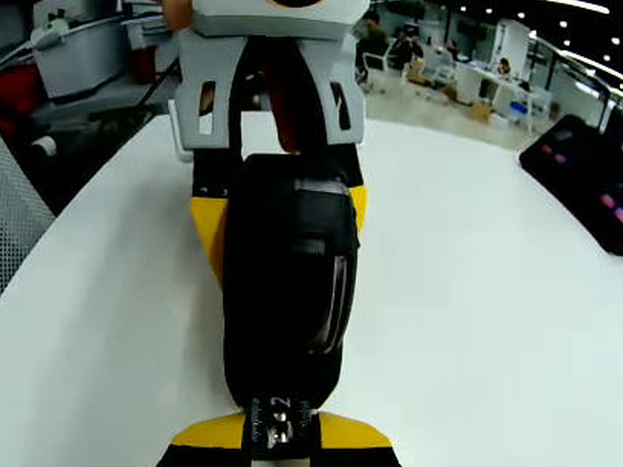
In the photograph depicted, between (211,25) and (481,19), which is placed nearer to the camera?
(211,25)

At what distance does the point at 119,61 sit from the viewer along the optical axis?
103.8 cm

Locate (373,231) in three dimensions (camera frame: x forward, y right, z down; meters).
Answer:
(0.257, 0.050, -0.002)

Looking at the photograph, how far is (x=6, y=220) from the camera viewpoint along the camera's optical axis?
18.4cm

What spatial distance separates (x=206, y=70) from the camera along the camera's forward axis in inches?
5.37

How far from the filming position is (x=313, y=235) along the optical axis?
0.309 feet

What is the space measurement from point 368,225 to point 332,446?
0.663ft

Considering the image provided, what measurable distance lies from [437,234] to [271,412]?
20.9cm

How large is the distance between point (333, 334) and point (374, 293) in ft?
0.345

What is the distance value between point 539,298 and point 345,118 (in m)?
0.205

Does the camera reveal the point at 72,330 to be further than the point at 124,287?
No

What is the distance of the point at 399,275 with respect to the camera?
0.716 feet

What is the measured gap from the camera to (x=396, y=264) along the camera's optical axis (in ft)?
0.744

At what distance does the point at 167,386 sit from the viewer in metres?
0.134

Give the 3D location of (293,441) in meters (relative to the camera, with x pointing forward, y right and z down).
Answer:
(0.103, -0.005, 0.078)

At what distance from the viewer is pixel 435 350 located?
170mm

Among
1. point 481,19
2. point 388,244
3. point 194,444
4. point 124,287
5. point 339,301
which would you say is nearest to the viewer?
point 194,444

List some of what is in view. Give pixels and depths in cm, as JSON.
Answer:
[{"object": "hook", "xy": [283, 423], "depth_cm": 10.8}, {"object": "black bag", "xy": [286, 269], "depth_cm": 9.6}]
